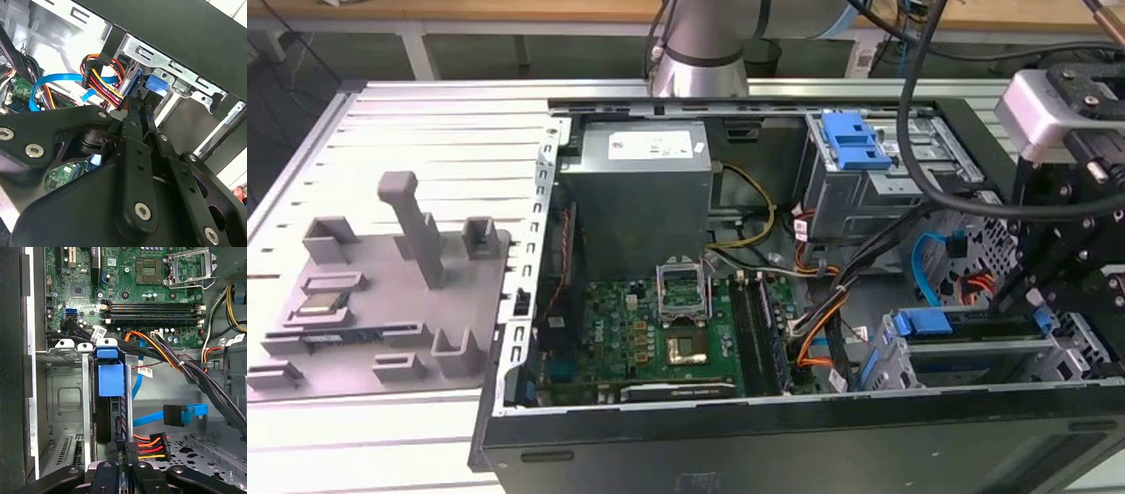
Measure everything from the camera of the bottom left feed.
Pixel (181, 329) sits 33.2 cm from the camera.
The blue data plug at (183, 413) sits 20.4 cm from the camera.
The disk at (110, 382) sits 17.0 cm from the camera.
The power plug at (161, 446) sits 18.3 cm from the camera.
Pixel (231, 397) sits 28.2 cm from the camera.
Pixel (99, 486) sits 8.5 cm from the camera.
